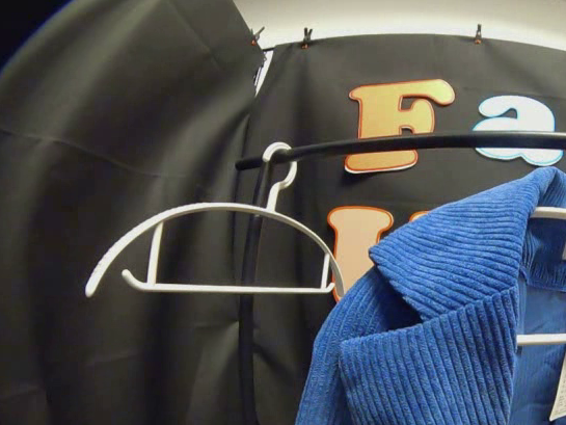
(1) From the camera's point of view, which is nearer: the surface at (264,156) or the surface at (188,79)? Answer in a sentence.
Solution: Depth-wise, of the surface at (264,156) and the surface at (188,79), the nearer is the surface at (264,156).
(2) Estimate the extra distance from the camera to the surface at (297,106) compared with the surface at (168,236). (in cm) Answer in a sentence.
Solution: Relative to the surface at (168,236), the surface at (297,106) is further back by 23.5 centimetres.
(3) distance from camera to the surface at (264,374), in cm? Answer in a sentence.
Solution: Judging by eye, the surface at (264,374) is 79.0 centimetres from the camera.
(4) Tell me which of the surface at (374,100) and the surface at (273,62) sits nearer to the lens. Answer in a sentence.
Solution: Of the surface at (374,100) and the surface at (273,62), the one in front from the camera's view is the surface at (374,100).
